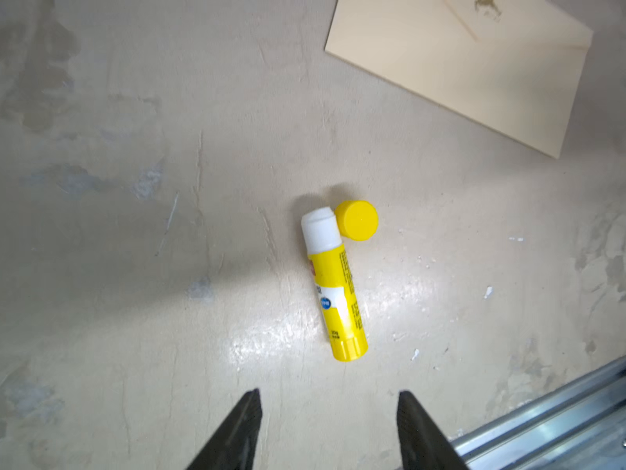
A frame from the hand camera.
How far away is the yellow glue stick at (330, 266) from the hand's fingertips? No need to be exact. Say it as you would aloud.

seventy-eight millimetres

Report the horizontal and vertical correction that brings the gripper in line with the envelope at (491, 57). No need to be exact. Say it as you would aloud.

right by one hundred thirty-three millimetres / up by one hundred seven millimetres

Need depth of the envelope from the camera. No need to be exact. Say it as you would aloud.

two hundred ten millimetres

